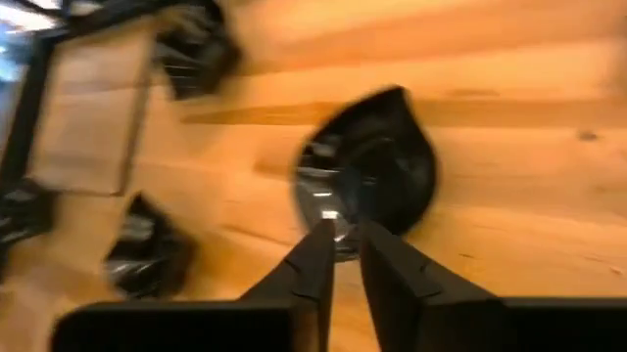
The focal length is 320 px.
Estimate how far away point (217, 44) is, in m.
0.275
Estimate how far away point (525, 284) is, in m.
0.151
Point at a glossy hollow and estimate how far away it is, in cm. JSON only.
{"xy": [364, 179], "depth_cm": 16.7}
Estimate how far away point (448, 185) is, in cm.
17.6
